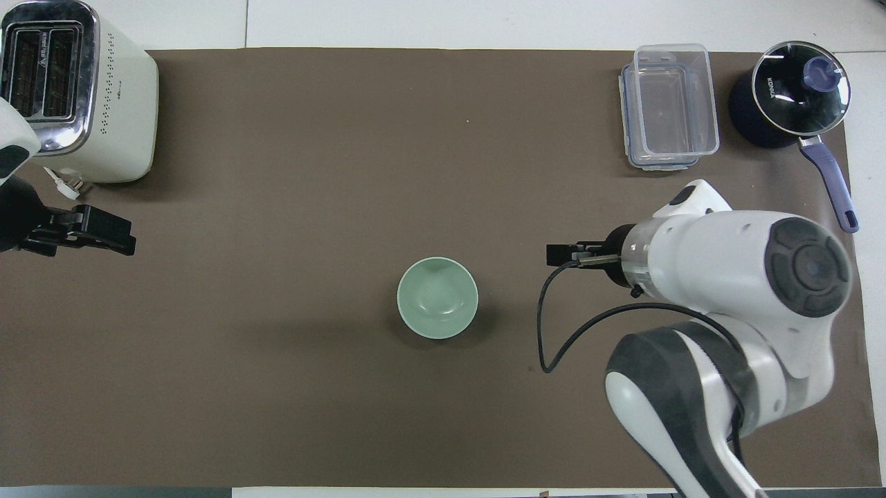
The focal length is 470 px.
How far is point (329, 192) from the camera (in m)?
0.877
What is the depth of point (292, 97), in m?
0.889
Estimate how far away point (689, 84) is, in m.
0.882
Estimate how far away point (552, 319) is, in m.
0.845
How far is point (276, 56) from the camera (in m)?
0.896
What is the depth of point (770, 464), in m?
0.816
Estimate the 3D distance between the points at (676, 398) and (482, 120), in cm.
65.3
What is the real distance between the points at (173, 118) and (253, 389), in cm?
52.2
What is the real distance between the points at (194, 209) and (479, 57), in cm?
60.0
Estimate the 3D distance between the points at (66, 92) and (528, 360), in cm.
85.7
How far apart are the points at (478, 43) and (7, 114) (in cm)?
72.9
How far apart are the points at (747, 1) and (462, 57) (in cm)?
57.1
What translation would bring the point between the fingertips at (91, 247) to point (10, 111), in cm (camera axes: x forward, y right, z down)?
-16.5, 5.8, -10.7
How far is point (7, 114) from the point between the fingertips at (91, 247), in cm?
20.7
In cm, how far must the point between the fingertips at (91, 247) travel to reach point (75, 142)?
27.6
